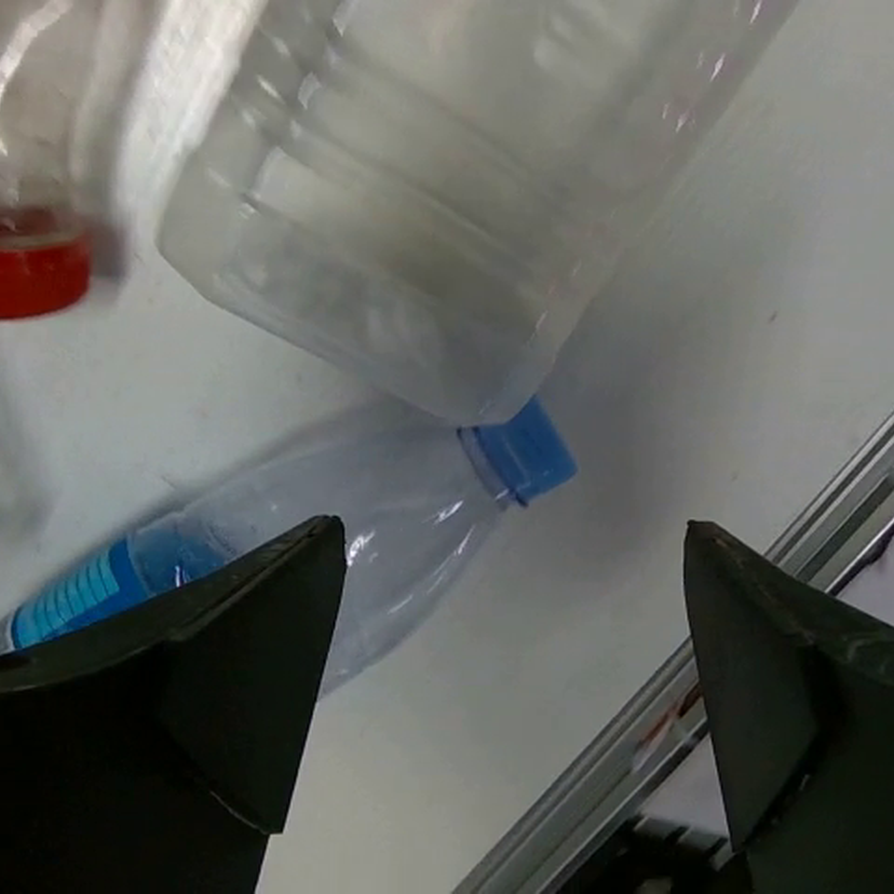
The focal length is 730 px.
Operator: how far left-right is the blue-capped bottle relative to the hand
In centimetres, please. Reply in plain English.
Robot: 3.4 centimeters to the left, more or less.
Operator: Is the pointing axis of your fingers within 1 centimeter of the blue cap at (x=528, y=455)?
Robot: no
Operator: What forward distance along the gripper's pointing direction separates the fingertips from the red cap at (x=6, y=280)? In centimetres, please. Reply in plain English.
Robot: 5.0 centimeters.
Operator: need to line the fingers up with the red cap at (x=6, y=280), which way, left or right? Reply in plain English.
Robot: Looks like left.
Operator: Going 3.1 centimeters along the direction the fingers point: short of the blue cap at (x=528, y=455) still?
Robot: yes
